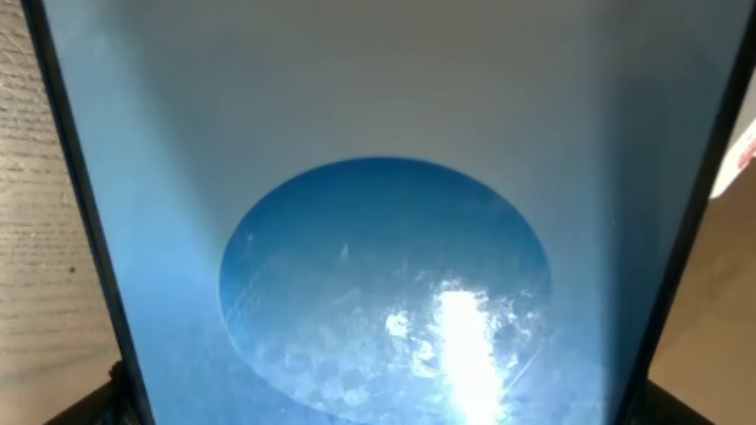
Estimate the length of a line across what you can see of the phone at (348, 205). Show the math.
True size: about 8.0 cm
Edges: (81, 205), (704, 205)
Size in the image = 704 - 81 = 623 px
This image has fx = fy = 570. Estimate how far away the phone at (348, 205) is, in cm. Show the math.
Depth = focal length * true size / size in the image = 570 * 8.0 / 623 = 7.3 cm
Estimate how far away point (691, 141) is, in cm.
6.9
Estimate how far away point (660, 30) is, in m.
0.063
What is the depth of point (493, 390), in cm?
8.7
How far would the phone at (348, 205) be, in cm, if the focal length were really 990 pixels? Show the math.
Depth = focal length * true size / size in the image = 990 * 8.0 / 623 = 12.7 cm
